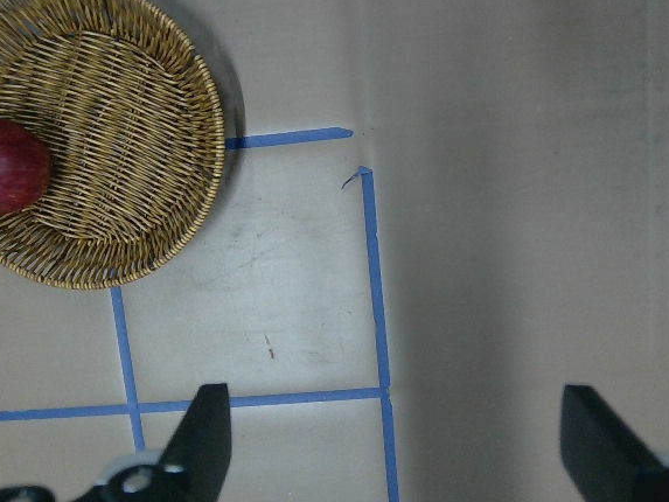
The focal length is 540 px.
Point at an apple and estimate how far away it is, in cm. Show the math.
Position in the image: (5, 158)
Edge pixels: (7, 120), (7, 213)
Apparent size = 213 - 120 = 93 px
Real size ≈ 7.4 cm
Distance from the camera = focal length × real size / apparent size = 540 × 7.4 / 93 = 43.0 cm
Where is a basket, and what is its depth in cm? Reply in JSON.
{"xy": [70, 57], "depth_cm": 45.7}
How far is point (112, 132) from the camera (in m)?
0.47
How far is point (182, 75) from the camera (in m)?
0.44
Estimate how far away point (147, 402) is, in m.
0.51
